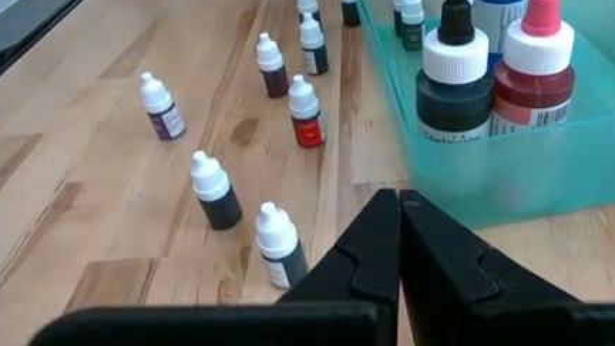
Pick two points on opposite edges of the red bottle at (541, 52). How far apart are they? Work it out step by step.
True span ≈ 2.6 cm
Endpoints: (504, 51), (569, 54)
Apparent span = sqrt((569 - 504)^2 + (54 - 51)^2) = 65 px
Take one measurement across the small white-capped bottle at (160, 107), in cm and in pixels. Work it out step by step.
True span ≈ 4.7 cm
Endpoints: (144, 72), (174, 137)
Apparent span = sqrt((174 - 144)^2 + (137 - 72)^2) = 72 px
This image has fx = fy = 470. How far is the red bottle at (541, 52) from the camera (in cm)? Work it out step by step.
Distance = focal length * true span / apparent span = 470 * 2.6 / 65 = 18.8 cm
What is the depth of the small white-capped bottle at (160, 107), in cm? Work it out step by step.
Distance = focal length * true span / apparent span = 470 * 4.7 / 72 = 30.7 cm
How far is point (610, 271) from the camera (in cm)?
20.9
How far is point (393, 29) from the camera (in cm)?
40.7
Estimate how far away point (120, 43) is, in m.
0.449
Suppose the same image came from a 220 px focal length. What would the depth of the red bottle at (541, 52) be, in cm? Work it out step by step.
Distance = focal length * true span / apparent span = 220 * 2.6 / 65 = 8.8 cm
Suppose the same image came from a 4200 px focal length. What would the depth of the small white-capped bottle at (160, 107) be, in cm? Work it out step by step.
Distance = focal length * true span / apparent span = 4200 * 4.7 / 72 = 274.2 cm
